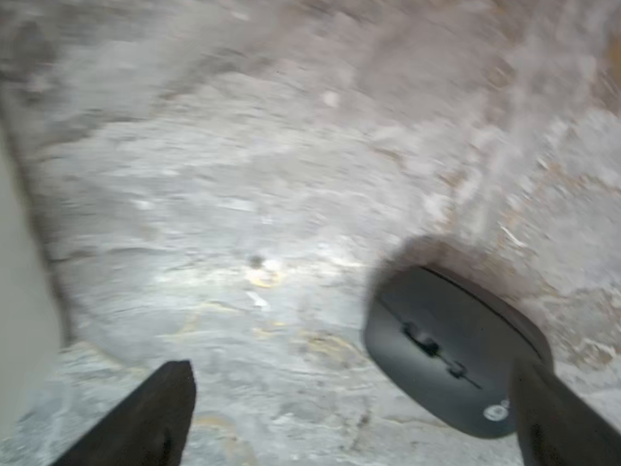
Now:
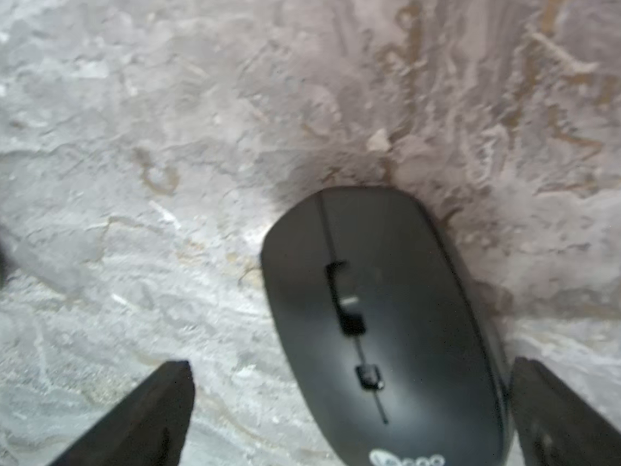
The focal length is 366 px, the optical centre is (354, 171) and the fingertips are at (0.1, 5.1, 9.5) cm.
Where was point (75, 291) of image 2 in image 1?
[137, 361]
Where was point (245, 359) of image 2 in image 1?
[286, 408]
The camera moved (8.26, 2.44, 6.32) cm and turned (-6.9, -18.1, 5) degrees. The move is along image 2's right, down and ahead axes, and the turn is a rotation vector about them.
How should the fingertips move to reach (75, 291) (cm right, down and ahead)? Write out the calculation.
Match in image 1: (137, 361)
Lens distortion: small
Corrected for the turn = (137, 361) rotated by (6.9, 18.1, -5) degrees = (291, 301)
Disparity in x = 291 - 75 = 216 px
Pixels from centre = 291 - 354 = -63 px
Depth = (focal length × move right - pixels from centre × move ahead) / disparity = (366 × 8.26 - (-63) × 6.32) / 216 = (3023.16 - (-398.16)) / 216 = 3421.32 / 216 = 15.8 cm
Right of the camera ≈ -12.0 cm
Down from the camera ≈ 4.9 cm
From the fingertips = (right, down, depth) - fingertips = (-12.0, 4.9, 15.8) - (0.1, 5.1, 9.5) = (-12.1, -0.2, 6.3) cm
Between the fingers? no
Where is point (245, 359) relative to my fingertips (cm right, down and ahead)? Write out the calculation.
Match in image 1: (286, 408)
Lens distortion: small
Corrected for the turn = (286, 408) rotated by (6.9, 18.1, -5) degrees = (421, 349)
Disparity in x = 421 - 245 = 176 px
Pixels from centre = 421 - 354 = 67 px
Depth = (focal length × move right - pixels from centre × move ahead) / disparity = (366 × 8.26 - 67 × 6.32) / 176 = (3023.16 - 423.44) / 176 = 2599.72 / 176 = 14.8 cm
Right of the camera ≈ -4.4 cm
Down from the camera ≈ 7.1 cm
From the fingertips = (right, down, depth) - fingertips = (-4.4, 7.1, 14.8) - (0.1, 5.1, 9.5) = (-4.5, 2.0, 5.3) cm
Between the fingers? no
